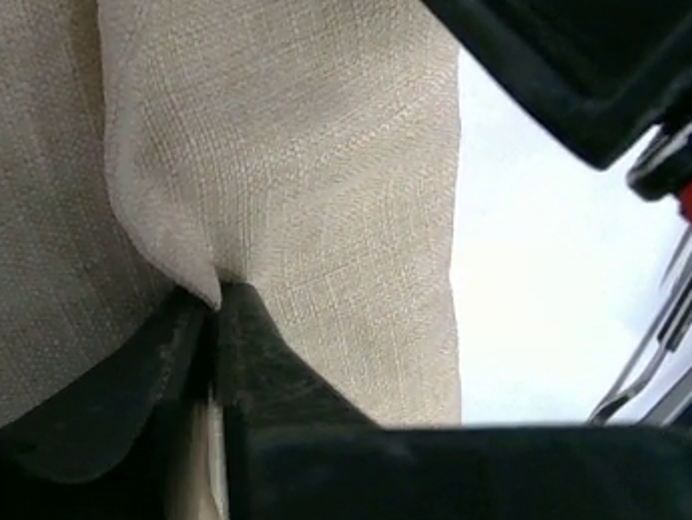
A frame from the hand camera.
whether pixel (331, 11) is farther from the viewer than pixel (422, 408)
True or false? true
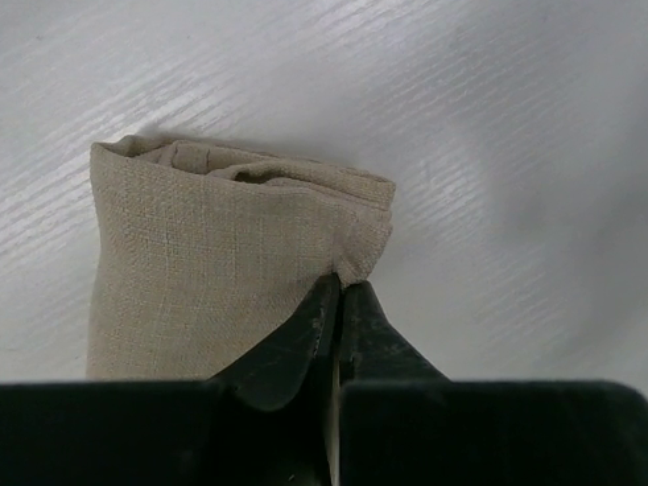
whether pixel (465, 374) is farther from the viewer than pixel (152, 391)
True or false? true
